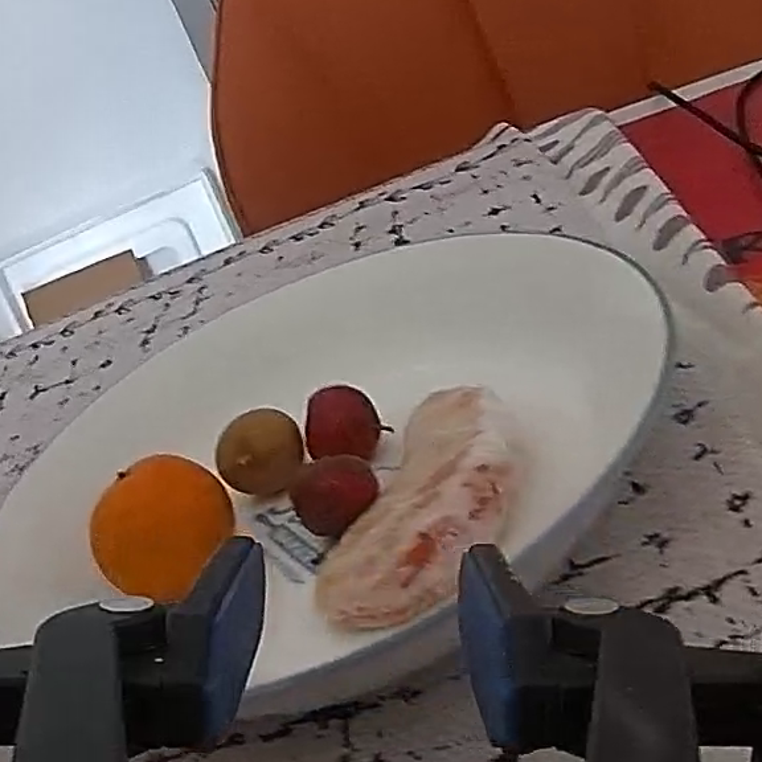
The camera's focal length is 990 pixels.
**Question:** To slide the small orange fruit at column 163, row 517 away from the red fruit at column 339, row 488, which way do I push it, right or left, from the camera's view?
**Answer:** left

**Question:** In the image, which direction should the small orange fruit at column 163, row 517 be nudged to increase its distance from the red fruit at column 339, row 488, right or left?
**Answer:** left

